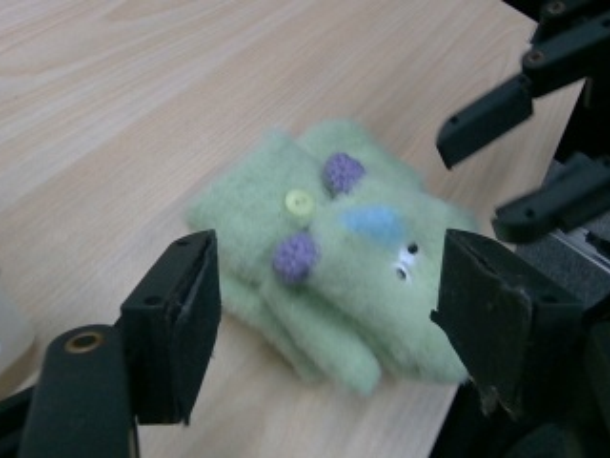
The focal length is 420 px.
nearer of pixel (203,256) and pixel (50,102): pixel (203,256)
pixel (431,88) z-depth (inches): 11
estimated depth of pixel (549,300) (inches): 3
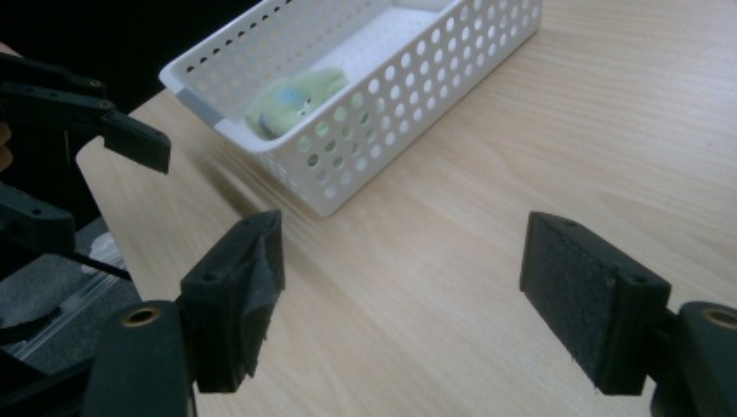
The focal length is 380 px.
nearer of pixel (165,185) and pixel (605,75): pixel (605,75)
pixel (287,390) z-depth (inches): 8
estimated depth of pixel (296,92) (inches): 12
